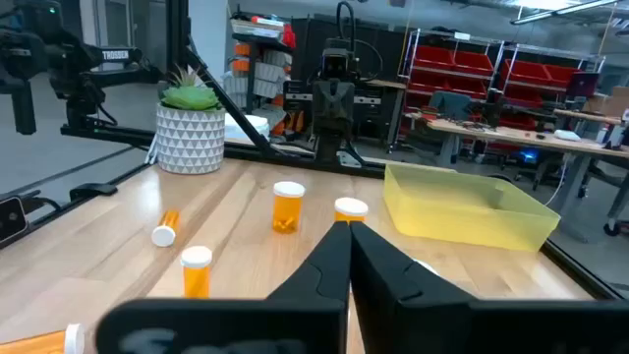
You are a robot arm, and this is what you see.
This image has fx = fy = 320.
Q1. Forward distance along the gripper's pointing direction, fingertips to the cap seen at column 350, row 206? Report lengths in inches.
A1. 11.6 in

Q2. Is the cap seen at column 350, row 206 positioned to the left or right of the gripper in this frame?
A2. right

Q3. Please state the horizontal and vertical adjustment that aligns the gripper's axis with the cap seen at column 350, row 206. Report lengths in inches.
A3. 1.4 in to the right, 5.2 in down

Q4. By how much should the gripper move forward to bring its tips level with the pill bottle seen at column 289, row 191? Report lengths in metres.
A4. 0.322 m

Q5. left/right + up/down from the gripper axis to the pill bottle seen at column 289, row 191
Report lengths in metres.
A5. 0.048 m to the left, 0.120 m down

